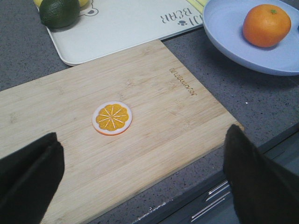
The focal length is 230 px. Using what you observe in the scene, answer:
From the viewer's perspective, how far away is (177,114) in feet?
1.116

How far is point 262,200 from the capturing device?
7.7cm

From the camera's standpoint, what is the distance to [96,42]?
0.463 m

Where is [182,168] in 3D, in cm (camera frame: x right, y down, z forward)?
(4.3, 8.6, 29.6)

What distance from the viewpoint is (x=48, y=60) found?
1.402ft

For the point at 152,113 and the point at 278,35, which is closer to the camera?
the point at 152,113

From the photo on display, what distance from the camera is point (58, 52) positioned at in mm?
424

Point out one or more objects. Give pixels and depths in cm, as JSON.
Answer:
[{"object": "plate", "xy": [229, 32], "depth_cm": 45.9}]

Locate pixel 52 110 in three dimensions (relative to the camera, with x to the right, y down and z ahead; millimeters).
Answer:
(-143, 13, 338)

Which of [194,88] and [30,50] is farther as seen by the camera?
[30,50]

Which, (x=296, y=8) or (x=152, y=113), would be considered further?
(x=296, y=8)

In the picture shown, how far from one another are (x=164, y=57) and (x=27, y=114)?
0.242 meters

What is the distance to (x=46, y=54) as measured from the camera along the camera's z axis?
17.20 inches

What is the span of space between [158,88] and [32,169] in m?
0.304

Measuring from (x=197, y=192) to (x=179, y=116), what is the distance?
10.5cm

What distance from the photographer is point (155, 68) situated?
40.1 cm

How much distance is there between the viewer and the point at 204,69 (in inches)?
16.28

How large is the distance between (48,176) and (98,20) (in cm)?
48.0
